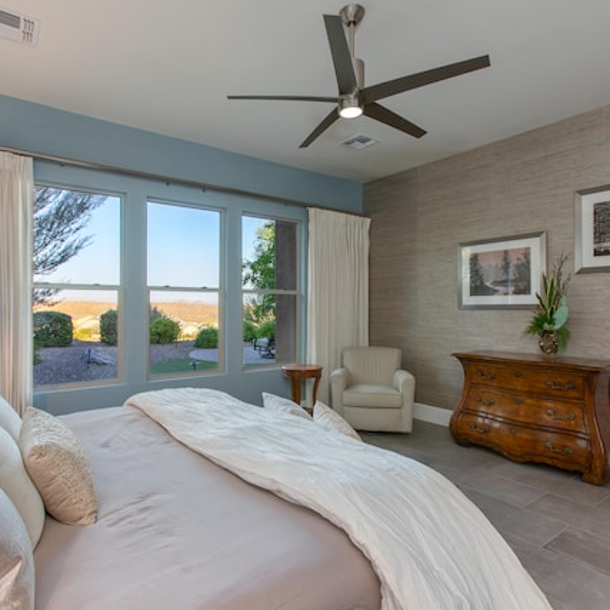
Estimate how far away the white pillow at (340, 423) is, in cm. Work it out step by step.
Edges: (312, 410), (361, 438)
Physical span ≈ 28.9 cm
Span in the image = √((361 − 312)² + (438 − 410)²) = 56 px
Focal length ≈ 410 px
Distance from the camera = focal length × physical span ÷ span in the image = 410 × 28.9 ÷ 56 = 211.6 cm
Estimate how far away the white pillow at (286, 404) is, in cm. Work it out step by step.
Edges: (262, 401), (311, 416)
Physical span ≈ 29.7 cm
Span in the image = √((311 − 262)² + (416 − 401)²) = 51 px
Distance from the camera = focal length × physical span ÷ span in the image = 410 × 29.7 ÷ 51 = 238.8 cm
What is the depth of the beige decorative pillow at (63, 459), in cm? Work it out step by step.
Edges: (40, 410), (74, 525)
Physical span ≈ 38.0 cm
Span in the image = √((74 − 40)² + (525 − 410)²) = 120 px
Distance from the camera = focal length × physical span ÷ span in the image = 410 × 38.0 ÷ 120 = 129.8 cm
